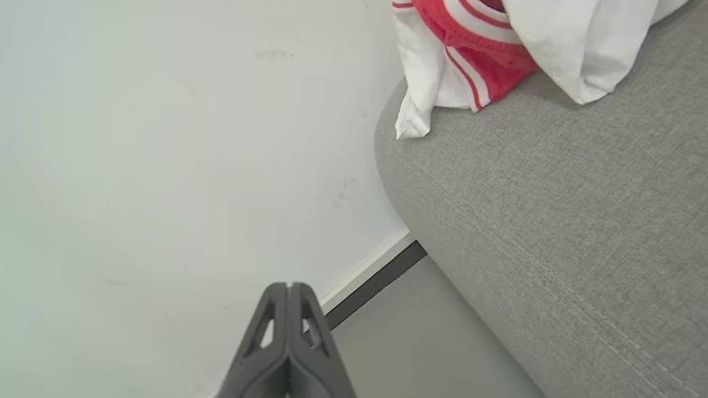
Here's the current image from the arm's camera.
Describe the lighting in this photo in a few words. Bright and fairly even
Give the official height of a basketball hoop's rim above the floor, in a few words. 10 feet (about 3.05 metres)
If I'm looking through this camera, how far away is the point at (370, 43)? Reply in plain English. It's about 23.0 inches away.
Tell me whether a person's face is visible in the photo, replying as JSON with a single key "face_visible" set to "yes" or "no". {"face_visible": "no"}
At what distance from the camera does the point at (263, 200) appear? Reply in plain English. About 24.7 inches.
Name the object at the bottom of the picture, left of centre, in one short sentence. It is a dark grey gripper with two fingers.
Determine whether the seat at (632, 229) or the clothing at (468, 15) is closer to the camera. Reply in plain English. I'd say the seat.
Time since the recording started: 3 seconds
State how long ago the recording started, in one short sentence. The recording started 3 seconds ago.
